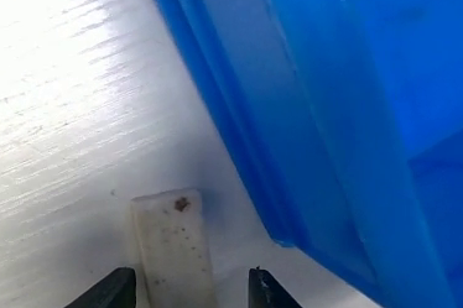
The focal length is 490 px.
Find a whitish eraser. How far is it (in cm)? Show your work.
Location: (168, 218)
Opposite edges: (146, 284), (212, 274)
Apparent size = √((212 - 146)² + (284 - 274)²) = 67 px
Actual size ≈ 2.0 cm
Distance from the camera = focal length × actual size / apparent size = 490 × 2.0 / 67 = 14.6 cm
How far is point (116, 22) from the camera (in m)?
0.135
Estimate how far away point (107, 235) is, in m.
0.148
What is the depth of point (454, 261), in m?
0.097
